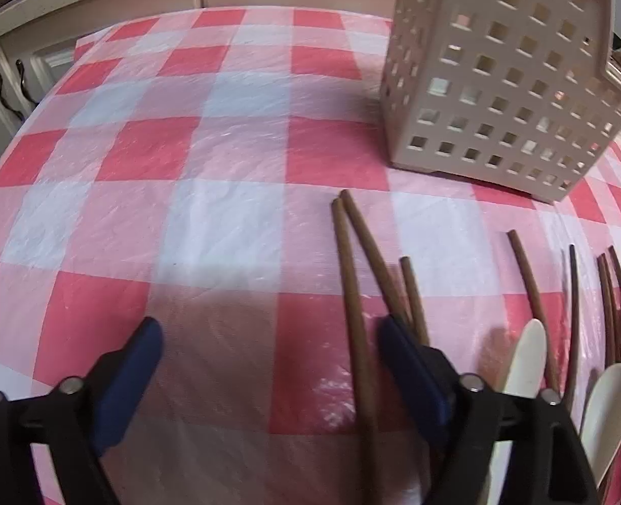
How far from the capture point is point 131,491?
0.081m

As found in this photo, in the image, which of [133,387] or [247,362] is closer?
[133,387]

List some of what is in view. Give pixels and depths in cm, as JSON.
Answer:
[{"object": "cream perforated basket", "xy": [500, 73], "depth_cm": 10.5}, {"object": "red-and-white checked table", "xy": [182, 149], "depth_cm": 16.4}]

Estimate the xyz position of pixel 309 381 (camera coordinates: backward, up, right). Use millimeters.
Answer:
(-113, -49, 1)

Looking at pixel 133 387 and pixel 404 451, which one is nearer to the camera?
pixel 133 387

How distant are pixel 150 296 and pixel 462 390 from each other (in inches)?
4.82

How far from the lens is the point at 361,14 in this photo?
0.305m

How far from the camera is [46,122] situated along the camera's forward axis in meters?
0.173

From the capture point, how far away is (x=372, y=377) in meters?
0.116

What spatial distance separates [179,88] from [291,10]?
208 mm

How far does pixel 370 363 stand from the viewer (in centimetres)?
11.8

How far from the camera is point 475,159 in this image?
15.5 centimetres

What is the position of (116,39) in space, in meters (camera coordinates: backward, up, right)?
(-0.251, 0.252, -0.220)

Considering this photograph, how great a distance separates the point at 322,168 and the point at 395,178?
4.1cm

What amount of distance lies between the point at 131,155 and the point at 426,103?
166mm

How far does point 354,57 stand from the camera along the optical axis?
0.780 feet

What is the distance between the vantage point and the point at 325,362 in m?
0.117

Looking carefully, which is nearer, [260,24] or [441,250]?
[441,250]
